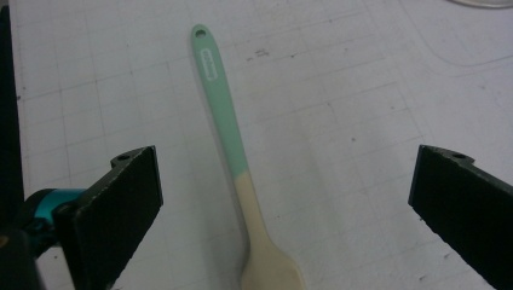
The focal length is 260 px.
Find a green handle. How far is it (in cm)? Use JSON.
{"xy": [208, 63], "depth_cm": 17.7}
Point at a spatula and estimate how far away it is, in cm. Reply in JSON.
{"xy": [271, 273], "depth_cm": 14.2}
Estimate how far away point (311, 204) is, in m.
0.15
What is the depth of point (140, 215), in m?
0.08
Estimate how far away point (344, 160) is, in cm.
16.1
